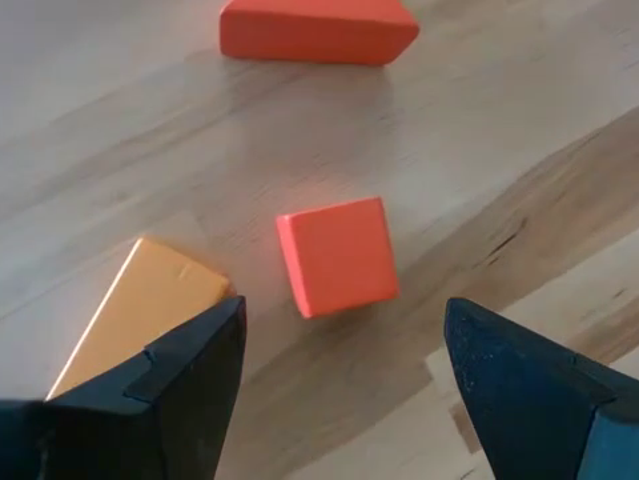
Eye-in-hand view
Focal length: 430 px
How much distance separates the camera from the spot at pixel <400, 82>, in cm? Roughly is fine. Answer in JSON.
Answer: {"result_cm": 15}
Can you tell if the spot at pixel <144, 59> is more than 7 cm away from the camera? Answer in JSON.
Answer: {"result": true}
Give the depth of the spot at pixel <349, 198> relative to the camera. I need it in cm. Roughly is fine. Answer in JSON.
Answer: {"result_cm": 15}
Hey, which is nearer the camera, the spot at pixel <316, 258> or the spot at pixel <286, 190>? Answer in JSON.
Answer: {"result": "spot at pixel <316, 258>"}
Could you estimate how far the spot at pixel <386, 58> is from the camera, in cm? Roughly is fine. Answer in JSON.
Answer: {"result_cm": 14}
